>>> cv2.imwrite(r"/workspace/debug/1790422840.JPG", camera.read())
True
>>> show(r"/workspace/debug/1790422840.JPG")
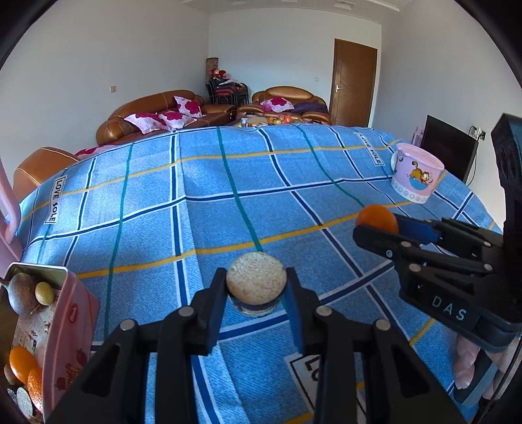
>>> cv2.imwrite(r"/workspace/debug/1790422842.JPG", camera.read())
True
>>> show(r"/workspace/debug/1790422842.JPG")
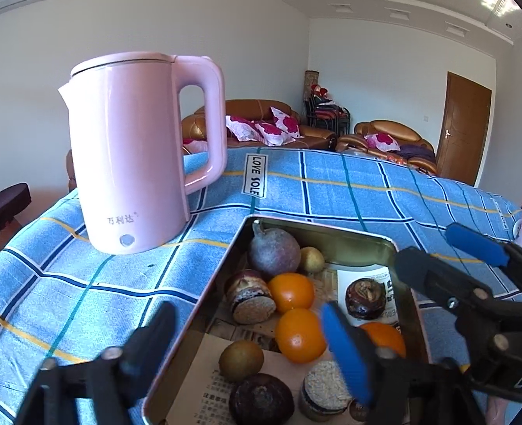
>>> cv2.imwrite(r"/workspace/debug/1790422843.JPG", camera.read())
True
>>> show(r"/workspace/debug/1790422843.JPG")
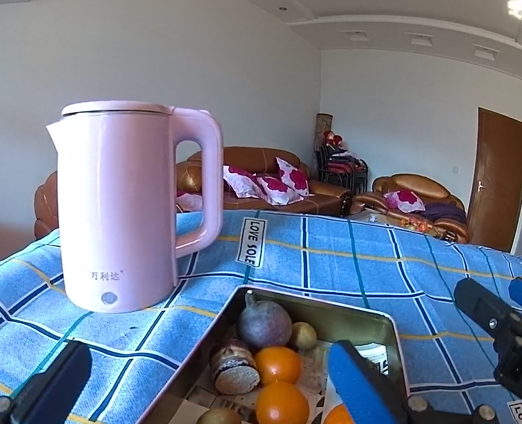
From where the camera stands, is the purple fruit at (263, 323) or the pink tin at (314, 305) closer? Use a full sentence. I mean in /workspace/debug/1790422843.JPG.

Between the purple fruit at (263, 323) and the pink tin at (314, 305), the one closer to the camera is the purple fruit.

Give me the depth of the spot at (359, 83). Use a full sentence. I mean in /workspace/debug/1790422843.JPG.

The camera's distance to the spot at (359, 83) comes out to 162.1 in.

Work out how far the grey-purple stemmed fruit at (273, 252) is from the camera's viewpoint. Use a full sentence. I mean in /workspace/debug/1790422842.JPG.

From the lens, the grey-purple stemmed fruit at (273, 252) is about 7.7 in away.

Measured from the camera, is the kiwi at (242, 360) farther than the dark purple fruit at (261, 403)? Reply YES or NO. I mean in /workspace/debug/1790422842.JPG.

YES

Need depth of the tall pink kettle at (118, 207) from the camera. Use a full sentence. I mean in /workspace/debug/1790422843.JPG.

The distance from the camera to the tall pink kettle at (118, 207) is 9.7 in.

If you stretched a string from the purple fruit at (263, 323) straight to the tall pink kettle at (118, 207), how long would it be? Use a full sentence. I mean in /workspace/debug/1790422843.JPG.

The direct distance between the purple fruit at (263, 323) and the tall pink kettle at (118, 207) works out to 6.7 in.

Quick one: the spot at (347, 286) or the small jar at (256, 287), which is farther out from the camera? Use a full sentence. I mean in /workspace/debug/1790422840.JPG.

For the small jar at (256, 287) versus the spot at (347, 286), the deeper object is the spot at (347, 286).

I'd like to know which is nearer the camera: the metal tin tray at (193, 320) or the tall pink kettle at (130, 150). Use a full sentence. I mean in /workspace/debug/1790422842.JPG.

Of the metal tin tray at (193, 320) and the tall pink kettle at (130, 150), the lower depth value goes to the metal tin tray.

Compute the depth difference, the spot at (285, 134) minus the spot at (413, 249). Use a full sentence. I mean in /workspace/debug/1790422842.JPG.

The additional distance from the camera to the spot at (285, 134), beyond the spot at (413, 249), is 97.4 in.

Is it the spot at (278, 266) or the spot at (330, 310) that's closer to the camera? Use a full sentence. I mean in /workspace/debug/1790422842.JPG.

The spot at (278, 266) and the spot at (330, 310) differ in depth, and the closer of them is the spot at (330, 310).

